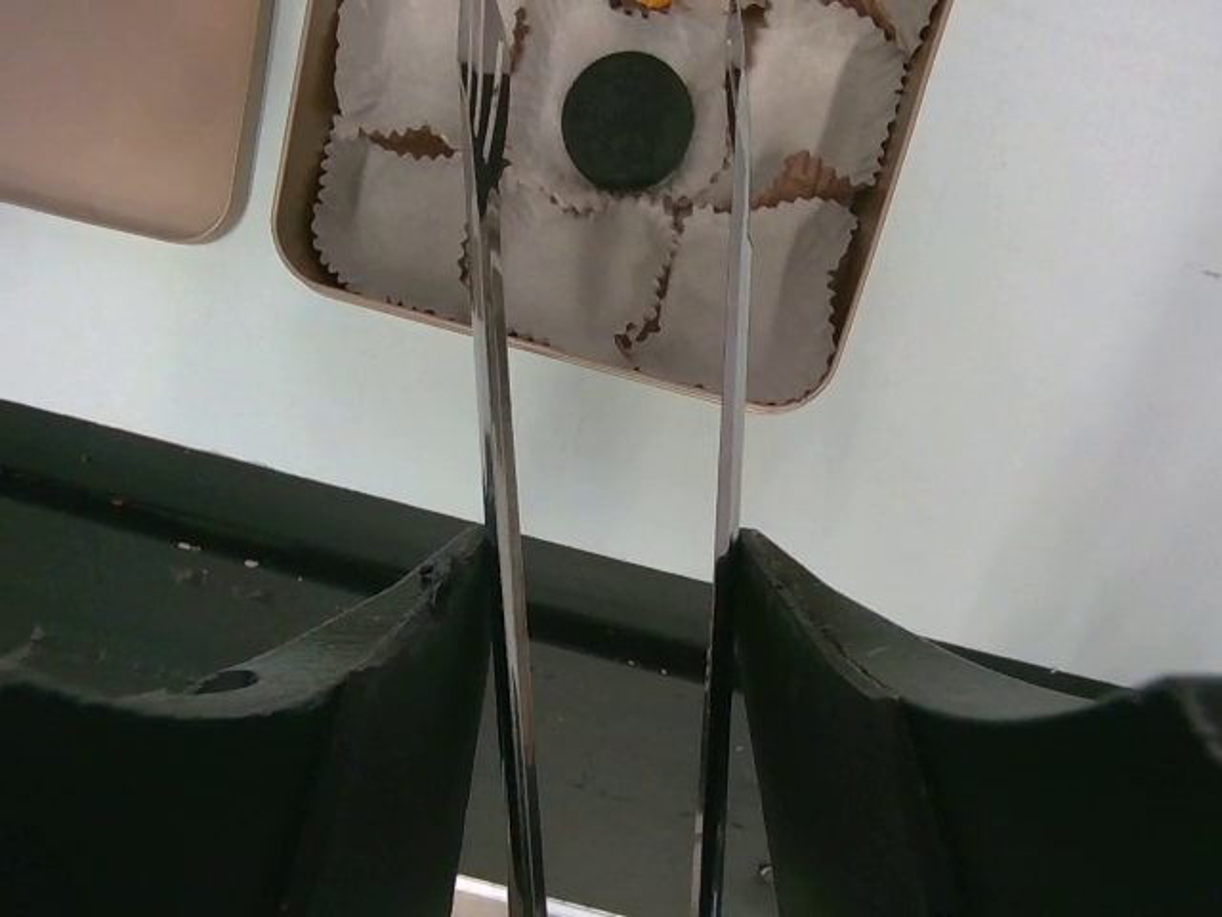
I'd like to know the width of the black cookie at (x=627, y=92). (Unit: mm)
Around 45 millimeters.
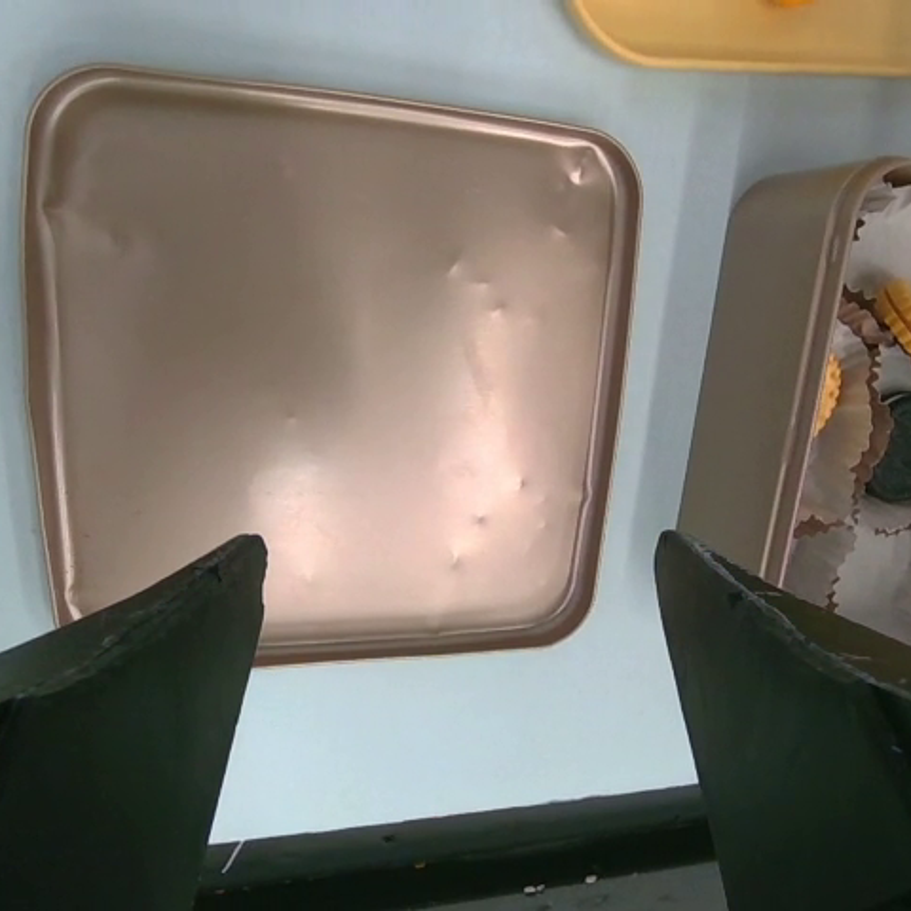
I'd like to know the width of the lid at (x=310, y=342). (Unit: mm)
Around 196 millimeters.
